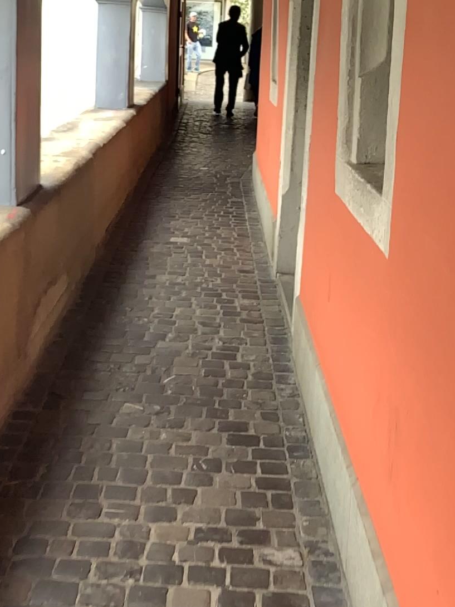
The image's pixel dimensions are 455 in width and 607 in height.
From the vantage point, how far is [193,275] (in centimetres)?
488

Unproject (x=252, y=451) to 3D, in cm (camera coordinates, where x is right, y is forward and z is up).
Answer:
(8, 296, -48)

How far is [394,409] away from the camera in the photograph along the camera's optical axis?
1.86 meters

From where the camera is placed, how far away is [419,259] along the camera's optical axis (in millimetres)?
1665

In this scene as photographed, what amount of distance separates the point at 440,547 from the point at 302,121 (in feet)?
10.6

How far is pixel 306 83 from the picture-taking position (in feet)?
14.1

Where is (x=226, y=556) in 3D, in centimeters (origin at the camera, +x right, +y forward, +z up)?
(0, 239, -66)

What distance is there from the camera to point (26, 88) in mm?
3516

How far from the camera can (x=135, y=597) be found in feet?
7.25

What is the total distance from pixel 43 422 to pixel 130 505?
623 millimetres

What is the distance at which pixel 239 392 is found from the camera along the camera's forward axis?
341cm

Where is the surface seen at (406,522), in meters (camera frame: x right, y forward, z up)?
(0.34, 1.72, -0.41)

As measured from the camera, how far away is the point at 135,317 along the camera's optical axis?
13.7ft

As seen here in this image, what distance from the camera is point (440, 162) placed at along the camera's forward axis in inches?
59.9

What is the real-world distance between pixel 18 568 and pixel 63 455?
0.60 m
